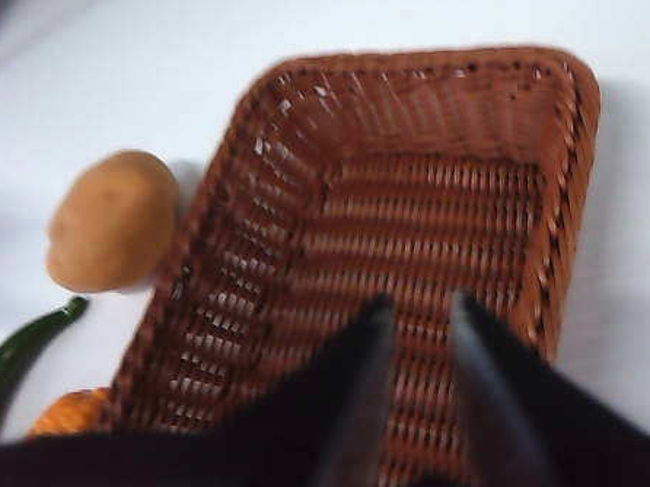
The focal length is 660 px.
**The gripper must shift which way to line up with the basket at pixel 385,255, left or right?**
Left, I think.

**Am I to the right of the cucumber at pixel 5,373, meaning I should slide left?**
yep

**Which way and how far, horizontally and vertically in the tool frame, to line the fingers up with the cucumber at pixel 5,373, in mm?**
The alignment correction needed for the cucumber at pixel 5,373 in the gripper's frame is 251 mm left and 178 mm down.

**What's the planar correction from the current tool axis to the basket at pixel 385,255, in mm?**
In the gripper frame, pointing the fingers straight at the basket at pixel 385,255 calls for a shift of 21 mm left and 89 mm down.

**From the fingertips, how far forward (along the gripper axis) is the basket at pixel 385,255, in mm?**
202 mm along the approach axis.

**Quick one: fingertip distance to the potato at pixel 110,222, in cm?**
The fingertips are 28.8 cm from the potato at pixel 110,222.

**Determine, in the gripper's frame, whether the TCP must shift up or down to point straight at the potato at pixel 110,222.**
For pointing at the potato at pixel 110,222, the required vertical shift in the gripper frame is down.

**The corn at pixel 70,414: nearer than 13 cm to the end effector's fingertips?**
nope

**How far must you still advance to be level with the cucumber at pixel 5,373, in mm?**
223 mm from the fingertips.

